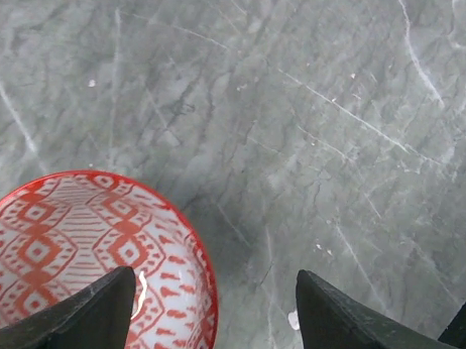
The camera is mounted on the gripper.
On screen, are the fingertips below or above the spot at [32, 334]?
The fingertips appear above the spot at [32, 334] in the frame.
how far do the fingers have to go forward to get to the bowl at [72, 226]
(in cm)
5.4 cm.
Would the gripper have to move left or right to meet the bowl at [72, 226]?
The answer is left.
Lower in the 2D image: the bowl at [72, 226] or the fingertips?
The fingertips are lower in the 2D image.
